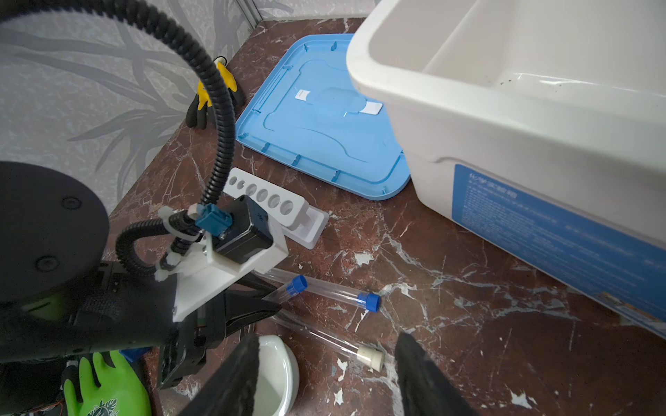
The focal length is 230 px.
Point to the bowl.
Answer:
(281, 367)

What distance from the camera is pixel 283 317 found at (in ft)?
0.89

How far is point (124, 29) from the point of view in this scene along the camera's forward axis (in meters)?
0.50

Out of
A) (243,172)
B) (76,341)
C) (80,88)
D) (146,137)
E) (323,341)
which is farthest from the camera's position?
(146,137)

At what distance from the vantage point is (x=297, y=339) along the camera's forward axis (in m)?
0.25

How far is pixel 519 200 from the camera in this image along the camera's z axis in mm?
130

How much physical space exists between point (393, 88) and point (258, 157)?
327 mm

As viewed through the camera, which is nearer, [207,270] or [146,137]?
[207,270]

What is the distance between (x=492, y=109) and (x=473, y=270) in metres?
0.17

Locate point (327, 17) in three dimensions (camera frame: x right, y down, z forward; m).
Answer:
(0.008, -0.381, 0.498)

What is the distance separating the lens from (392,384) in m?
0.21

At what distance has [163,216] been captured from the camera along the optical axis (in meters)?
0.14

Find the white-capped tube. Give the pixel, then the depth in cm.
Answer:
[369,355], 21.1 cm

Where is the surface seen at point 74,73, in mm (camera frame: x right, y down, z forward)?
(-499, -255, 468)

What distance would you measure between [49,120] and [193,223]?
59.7cm

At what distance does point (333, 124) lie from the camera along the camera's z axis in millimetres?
353

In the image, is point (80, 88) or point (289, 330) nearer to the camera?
point (289, 330)

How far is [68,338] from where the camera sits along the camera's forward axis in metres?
0.14

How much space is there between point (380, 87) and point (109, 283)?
19.9 cm
